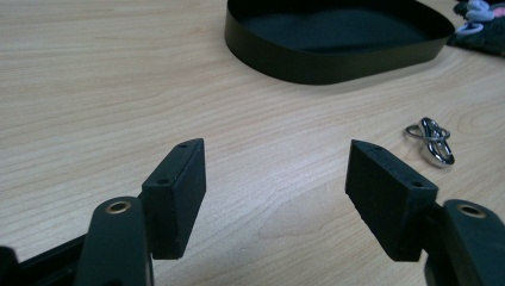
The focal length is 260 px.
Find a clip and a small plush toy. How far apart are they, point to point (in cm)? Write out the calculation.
Clip: at (434, 135), depth ≈ 19.6 cm
Small plush toy: at (479, 36), depth ≈ 33.2 cm
Gap in the image plane ≈ 20.3 cm
Depth gap = 33.2 - 19.6 = 13.6 cm
Total distance = sqrt(gap in the image plane^2 + depth gap^2) = sqrt(20.3^2 + 13.6^2) = 24.4 cm
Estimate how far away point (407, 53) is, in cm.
26.8
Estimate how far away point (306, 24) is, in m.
0.320
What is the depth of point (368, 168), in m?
0.086
